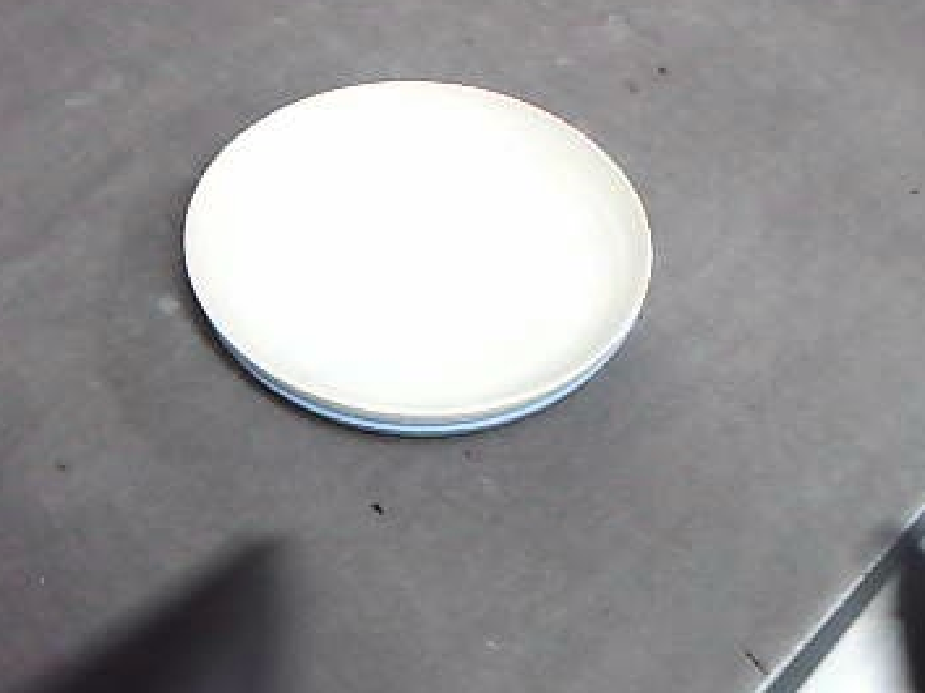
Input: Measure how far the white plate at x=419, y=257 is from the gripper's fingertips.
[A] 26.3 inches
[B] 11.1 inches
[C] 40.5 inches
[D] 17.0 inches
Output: D
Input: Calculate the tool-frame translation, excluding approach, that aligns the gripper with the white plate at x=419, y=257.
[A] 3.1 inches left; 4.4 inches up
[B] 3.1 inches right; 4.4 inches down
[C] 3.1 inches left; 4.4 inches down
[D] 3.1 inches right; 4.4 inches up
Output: C
